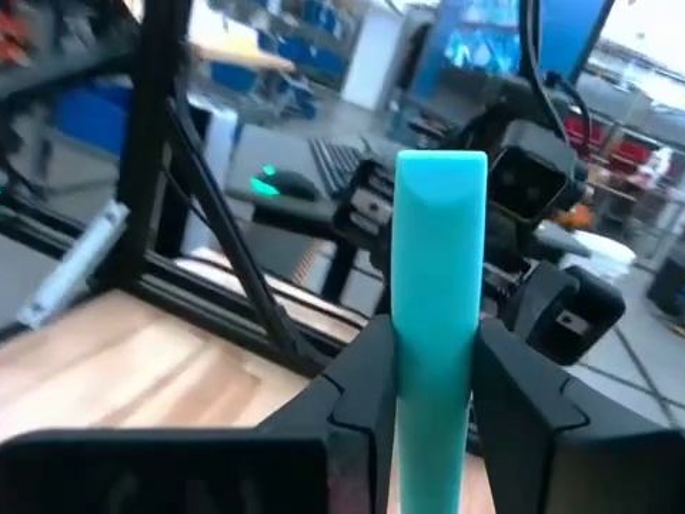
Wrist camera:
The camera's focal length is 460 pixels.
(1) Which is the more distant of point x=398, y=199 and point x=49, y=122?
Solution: point x=49, y=122
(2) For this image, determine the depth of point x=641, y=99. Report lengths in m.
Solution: 4.36 meters
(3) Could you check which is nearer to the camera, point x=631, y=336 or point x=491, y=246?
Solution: point x=491, y=246
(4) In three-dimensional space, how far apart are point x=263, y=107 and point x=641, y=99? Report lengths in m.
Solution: 3.72 meters
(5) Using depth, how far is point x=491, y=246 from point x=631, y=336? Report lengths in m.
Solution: 3.87 meters
